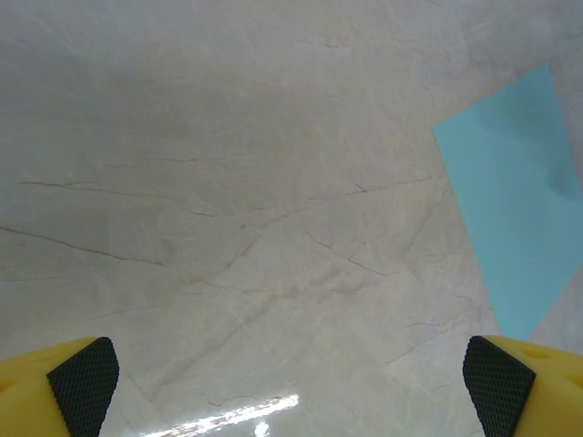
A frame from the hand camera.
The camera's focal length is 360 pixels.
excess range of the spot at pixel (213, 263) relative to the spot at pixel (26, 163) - 3 centimetres
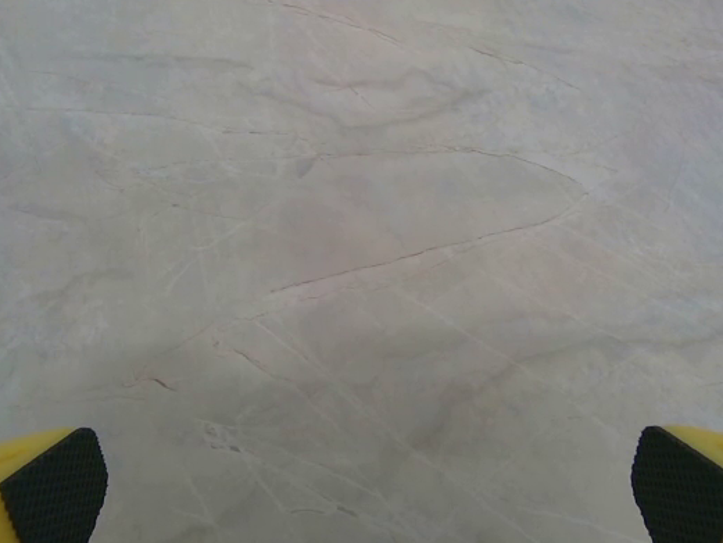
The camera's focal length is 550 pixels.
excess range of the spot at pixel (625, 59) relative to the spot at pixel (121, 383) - 9 centimetres
